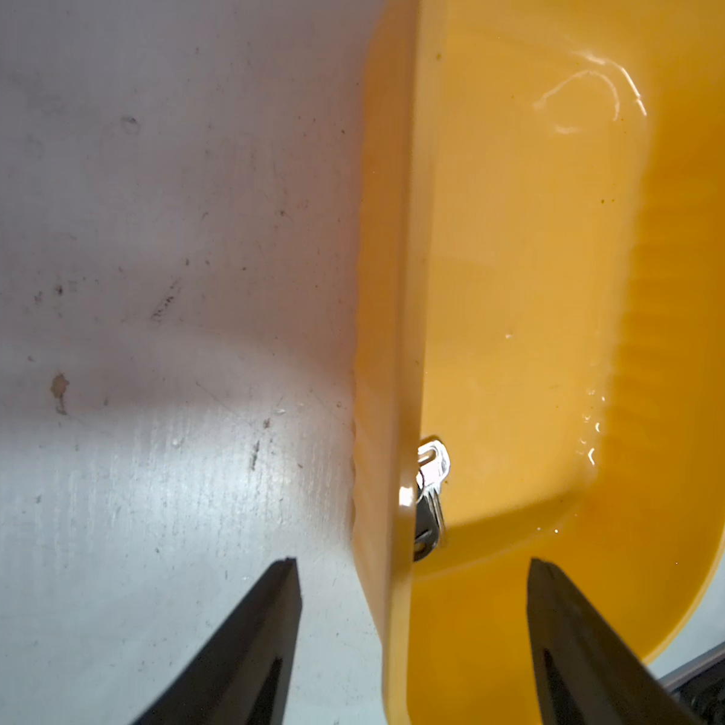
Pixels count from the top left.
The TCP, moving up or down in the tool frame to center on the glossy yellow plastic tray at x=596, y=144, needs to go 0.09 m up.
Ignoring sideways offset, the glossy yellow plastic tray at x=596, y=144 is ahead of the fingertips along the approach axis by 0.13 m.
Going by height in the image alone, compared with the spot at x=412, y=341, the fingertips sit lower.
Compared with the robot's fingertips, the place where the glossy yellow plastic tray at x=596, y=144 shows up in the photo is higher.
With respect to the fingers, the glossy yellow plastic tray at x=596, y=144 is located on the right.
